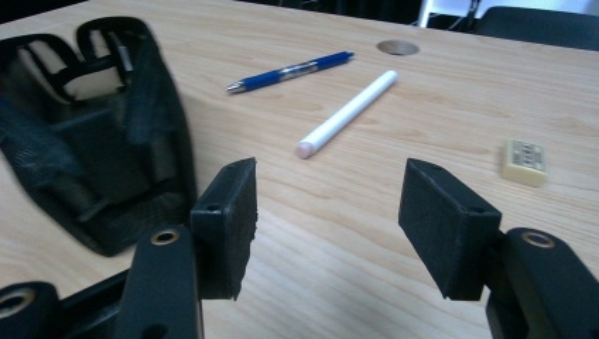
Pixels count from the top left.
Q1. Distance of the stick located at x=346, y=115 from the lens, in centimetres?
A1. ~24.2 centimetres

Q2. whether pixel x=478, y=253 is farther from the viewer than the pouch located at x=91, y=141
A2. nope

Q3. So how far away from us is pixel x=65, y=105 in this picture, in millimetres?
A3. ~272 millimetres

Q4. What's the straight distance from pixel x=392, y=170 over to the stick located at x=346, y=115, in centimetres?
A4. ~6.0 centimetres

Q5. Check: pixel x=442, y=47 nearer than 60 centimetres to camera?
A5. yep

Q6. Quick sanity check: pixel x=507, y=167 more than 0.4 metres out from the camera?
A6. nope

